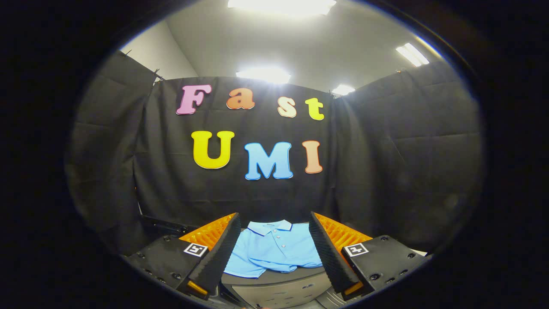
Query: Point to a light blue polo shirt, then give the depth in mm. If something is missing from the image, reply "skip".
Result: 274,249, 307 mm
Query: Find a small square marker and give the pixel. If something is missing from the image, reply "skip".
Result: 195,249
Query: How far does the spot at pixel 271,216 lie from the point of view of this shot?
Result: 999 mm.
